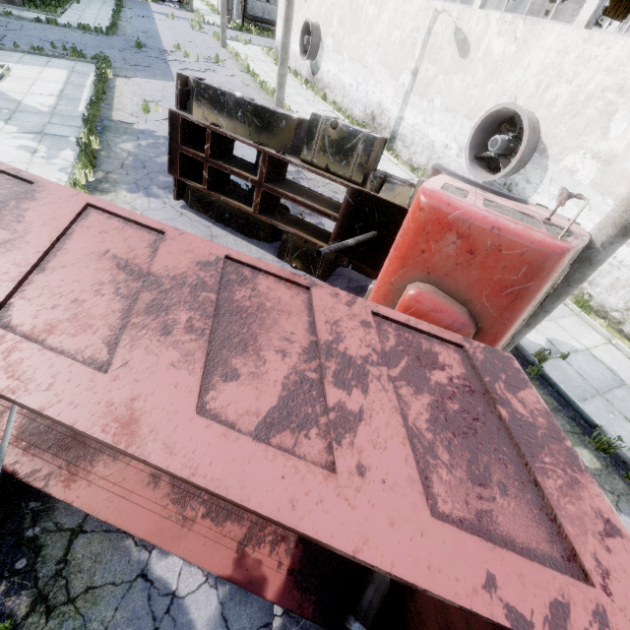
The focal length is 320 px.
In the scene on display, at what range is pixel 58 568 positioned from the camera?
127 inches

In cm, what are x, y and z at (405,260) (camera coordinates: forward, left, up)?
(407, -116, 71)

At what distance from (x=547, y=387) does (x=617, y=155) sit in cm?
637

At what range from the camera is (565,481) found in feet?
5.12

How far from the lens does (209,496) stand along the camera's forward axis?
3.82m

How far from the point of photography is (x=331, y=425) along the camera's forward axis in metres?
1.52

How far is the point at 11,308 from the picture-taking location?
65.1 inches

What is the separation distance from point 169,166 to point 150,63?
52.7ft

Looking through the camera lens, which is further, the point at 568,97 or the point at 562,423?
the point at 568,97

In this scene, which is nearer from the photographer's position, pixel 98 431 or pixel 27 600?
pixel 98 431

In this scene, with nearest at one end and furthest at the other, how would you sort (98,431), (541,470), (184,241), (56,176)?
(98,431) → (541,470) → (184,241) → (56,176)

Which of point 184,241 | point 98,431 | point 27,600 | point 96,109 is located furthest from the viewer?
point 96,109

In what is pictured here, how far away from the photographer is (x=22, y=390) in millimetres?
1350

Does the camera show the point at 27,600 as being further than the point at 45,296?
Yes

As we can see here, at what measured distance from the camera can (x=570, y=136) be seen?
8781mm

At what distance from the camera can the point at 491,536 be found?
1.35 meters

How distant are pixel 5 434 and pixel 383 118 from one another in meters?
18.0

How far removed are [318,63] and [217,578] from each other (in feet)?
87.1

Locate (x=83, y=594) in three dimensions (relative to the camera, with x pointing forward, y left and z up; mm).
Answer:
(3141, 2311, -2782)

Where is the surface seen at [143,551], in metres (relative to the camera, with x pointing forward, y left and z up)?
(3.45, 1.88, -2.59)

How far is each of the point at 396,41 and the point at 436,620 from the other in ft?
63.2

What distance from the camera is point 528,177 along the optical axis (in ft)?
32.6

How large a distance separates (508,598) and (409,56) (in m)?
18.0
